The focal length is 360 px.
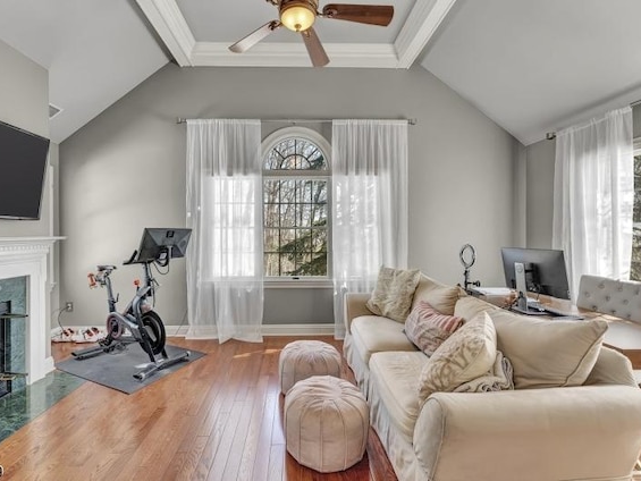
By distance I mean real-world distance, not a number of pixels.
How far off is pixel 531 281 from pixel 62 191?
5.07 metres

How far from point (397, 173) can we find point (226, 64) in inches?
97.6

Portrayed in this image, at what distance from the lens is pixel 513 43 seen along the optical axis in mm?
3464

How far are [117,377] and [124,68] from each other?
3.25 metres

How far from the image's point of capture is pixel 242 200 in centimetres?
431

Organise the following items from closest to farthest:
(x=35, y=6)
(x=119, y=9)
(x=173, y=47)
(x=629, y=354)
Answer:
(x=629, y=354) → (x=35, y=6) → (x=119, y=9) → (x=173, y=47)

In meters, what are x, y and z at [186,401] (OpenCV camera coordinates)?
(-1.06, 1.27, 2.80)

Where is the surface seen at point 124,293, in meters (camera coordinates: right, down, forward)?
(-2.48, 0.66, 4.43)

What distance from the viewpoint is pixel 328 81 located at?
450 centimetres

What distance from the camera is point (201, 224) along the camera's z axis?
426cm

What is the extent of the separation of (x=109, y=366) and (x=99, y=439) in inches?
51.2

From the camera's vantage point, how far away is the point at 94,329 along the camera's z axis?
14.2 ft

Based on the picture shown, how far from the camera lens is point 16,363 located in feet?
9.77

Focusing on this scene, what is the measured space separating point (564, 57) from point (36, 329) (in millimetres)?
5340

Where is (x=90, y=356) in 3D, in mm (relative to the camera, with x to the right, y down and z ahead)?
(-2415, 1217, 3657)

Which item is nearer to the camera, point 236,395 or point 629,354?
point 629,354

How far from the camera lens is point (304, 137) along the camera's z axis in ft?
14.9

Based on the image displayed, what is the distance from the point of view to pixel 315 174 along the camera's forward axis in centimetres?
459

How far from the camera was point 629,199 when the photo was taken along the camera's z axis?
3.28 metres

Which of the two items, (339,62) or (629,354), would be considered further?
(339,62)

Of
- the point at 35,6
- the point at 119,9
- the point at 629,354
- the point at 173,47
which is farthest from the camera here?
the point at 173,47

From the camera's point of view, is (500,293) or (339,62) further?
(339,62)

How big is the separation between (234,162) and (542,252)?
130 inches
